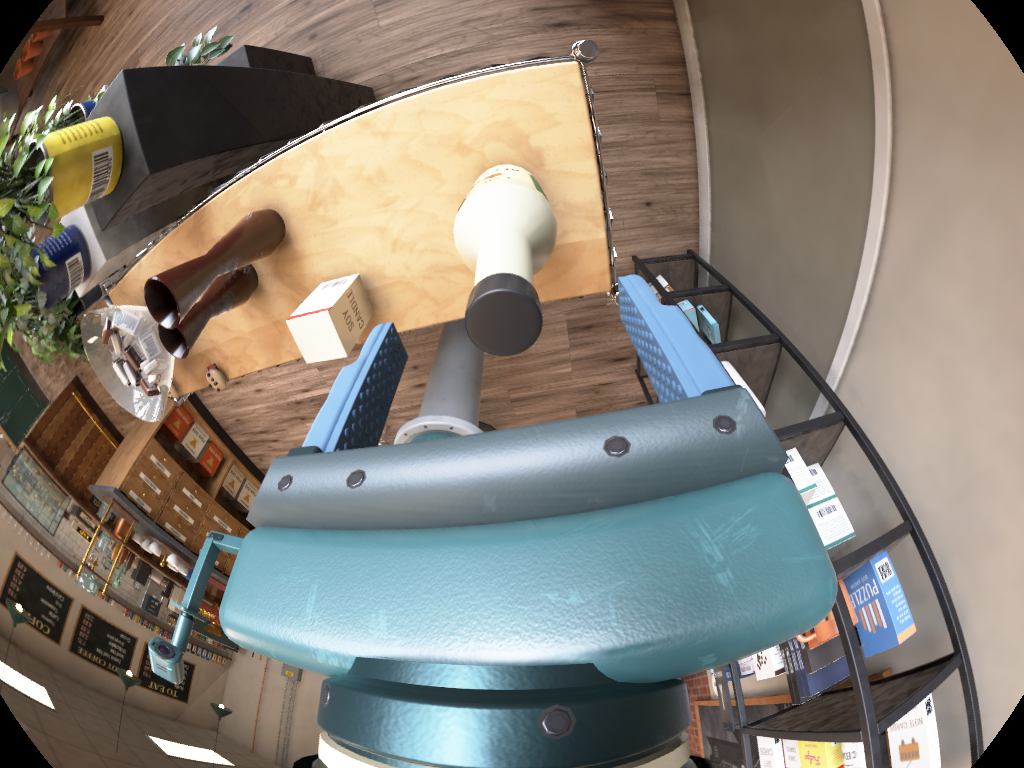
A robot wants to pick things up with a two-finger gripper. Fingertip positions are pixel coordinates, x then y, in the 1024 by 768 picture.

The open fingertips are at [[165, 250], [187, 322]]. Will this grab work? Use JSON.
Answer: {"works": true}

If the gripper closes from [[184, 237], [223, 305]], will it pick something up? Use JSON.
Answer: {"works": false, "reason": "slips"}

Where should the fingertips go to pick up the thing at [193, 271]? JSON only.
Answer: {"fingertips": [[165, 254], [200, 318]]}

